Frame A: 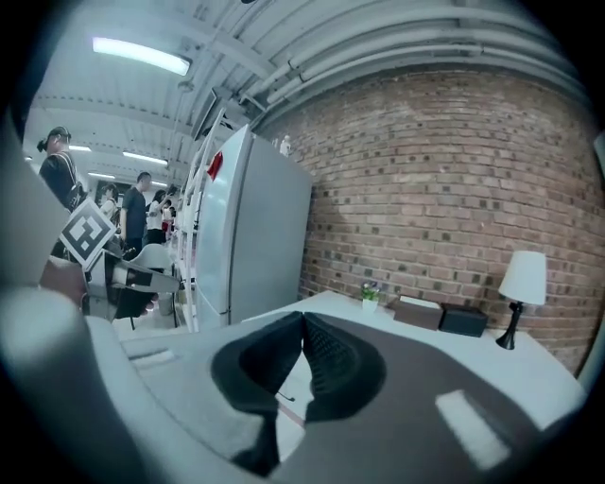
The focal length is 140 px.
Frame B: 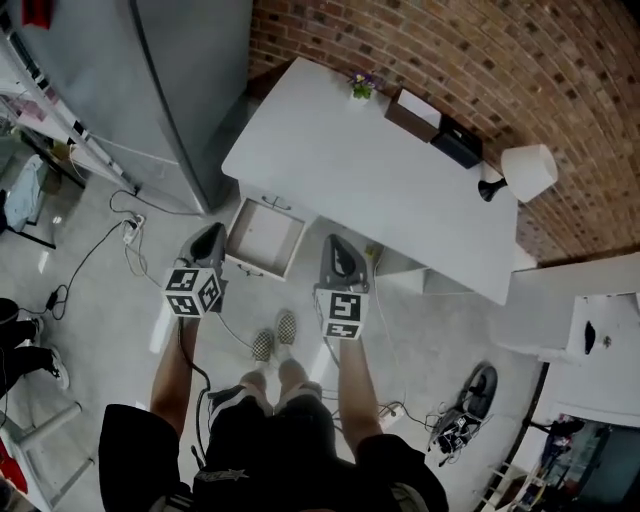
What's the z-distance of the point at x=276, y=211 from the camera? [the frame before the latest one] 74.6 cm.
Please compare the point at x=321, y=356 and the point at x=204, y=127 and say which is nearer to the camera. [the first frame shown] Closer: the point at x=321, y=356
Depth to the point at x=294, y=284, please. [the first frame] I'd say 96.3 cm.
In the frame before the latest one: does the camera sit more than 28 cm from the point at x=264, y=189 Yes.
